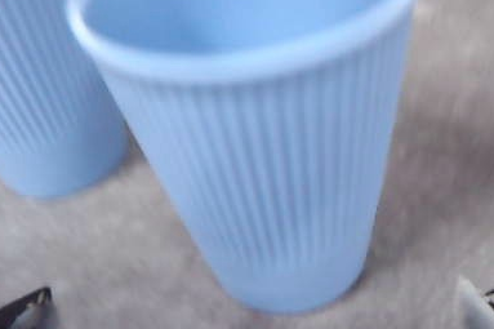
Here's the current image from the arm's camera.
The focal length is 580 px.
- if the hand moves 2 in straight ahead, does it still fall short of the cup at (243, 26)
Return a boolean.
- True
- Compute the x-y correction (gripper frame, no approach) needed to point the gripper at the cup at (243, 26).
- 0.2 in left, 2.2 in up
